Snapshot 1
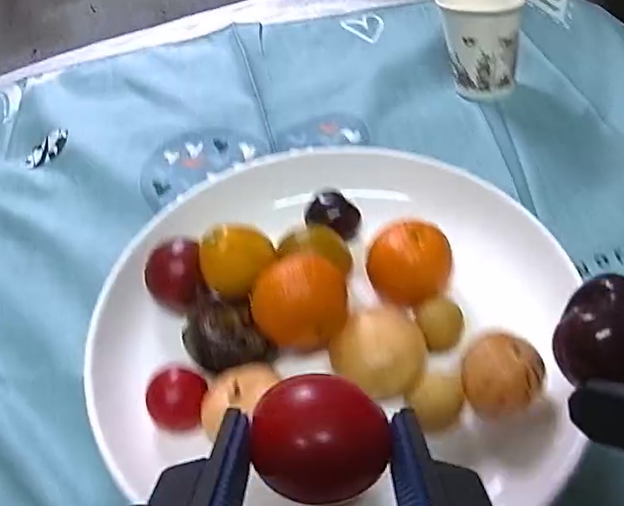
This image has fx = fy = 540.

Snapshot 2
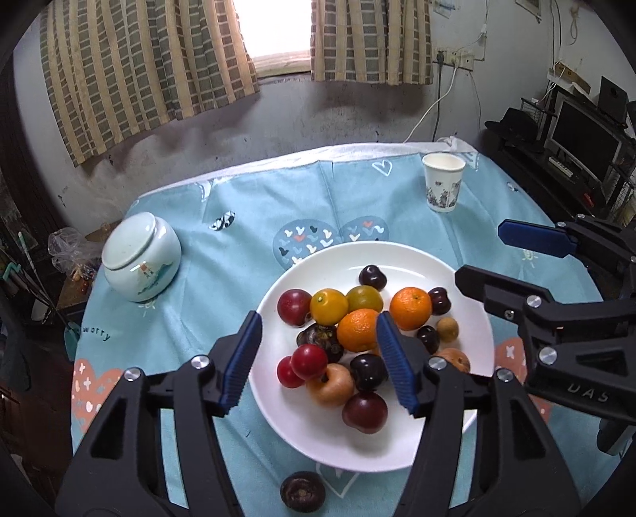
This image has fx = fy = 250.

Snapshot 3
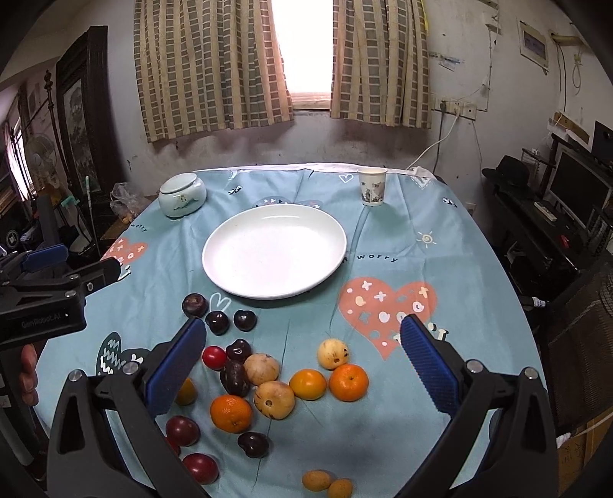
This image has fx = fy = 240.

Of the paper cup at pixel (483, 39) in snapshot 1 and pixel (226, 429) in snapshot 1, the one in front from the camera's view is pixel (226, 429) in snapshot 1.
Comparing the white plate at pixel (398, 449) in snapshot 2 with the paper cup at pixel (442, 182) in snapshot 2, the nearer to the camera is the white plate.
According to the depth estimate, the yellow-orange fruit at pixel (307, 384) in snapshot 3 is twenty-two centimetres from the camera.
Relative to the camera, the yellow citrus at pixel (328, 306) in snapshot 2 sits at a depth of twenty-two centimetres.
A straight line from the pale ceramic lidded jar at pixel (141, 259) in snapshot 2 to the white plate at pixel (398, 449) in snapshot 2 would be thirty-six centimetres long.
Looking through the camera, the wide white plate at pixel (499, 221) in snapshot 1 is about thirty centimetres away.
